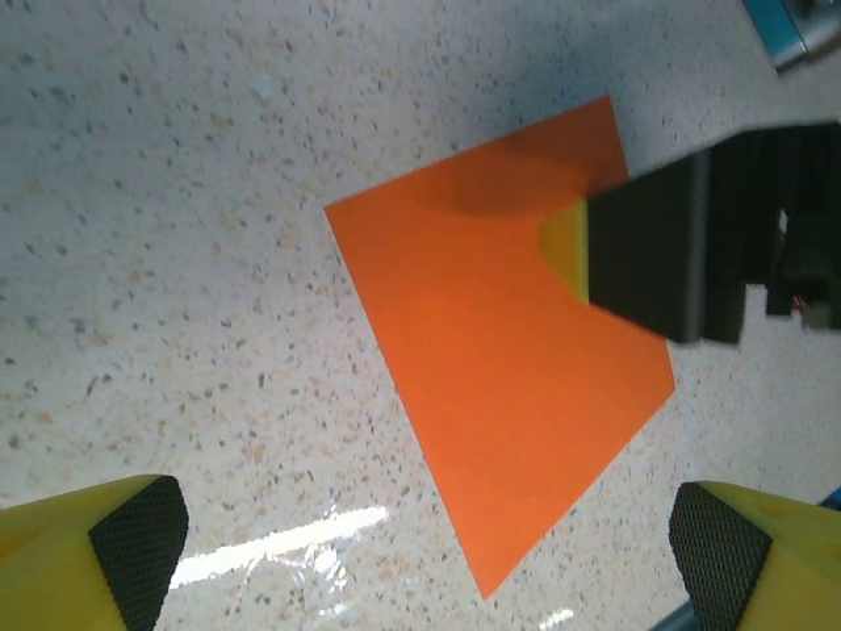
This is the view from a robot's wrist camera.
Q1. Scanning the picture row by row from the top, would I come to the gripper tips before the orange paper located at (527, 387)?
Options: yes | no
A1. no

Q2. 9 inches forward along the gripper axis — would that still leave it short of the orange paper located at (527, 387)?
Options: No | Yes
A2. No

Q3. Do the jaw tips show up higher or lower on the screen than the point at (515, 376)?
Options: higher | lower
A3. lower

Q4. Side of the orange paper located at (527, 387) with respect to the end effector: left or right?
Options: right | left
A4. right

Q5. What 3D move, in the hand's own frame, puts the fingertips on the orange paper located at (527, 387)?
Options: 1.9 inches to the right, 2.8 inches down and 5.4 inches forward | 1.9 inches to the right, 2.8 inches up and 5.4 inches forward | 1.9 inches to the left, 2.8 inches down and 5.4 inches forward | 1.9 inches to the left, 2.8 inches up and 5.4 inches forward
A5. 1.9 inches to the right, 2.8 inches down and 5.4 inches forward

